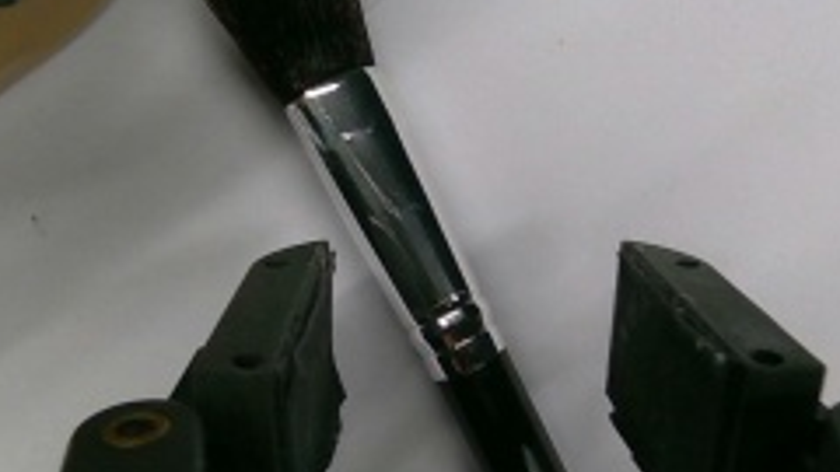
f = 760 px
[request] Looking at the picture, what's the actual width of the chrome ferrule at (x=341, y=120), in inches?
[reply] 0.4 inches.
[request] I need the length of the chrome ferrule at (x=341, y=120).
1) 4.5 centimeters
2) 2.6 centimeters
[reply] 1)
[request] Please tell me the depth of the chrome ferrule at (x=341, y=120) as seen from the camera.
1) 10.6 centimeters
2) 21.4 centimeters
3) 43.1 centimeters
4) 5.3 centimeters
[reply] 1)
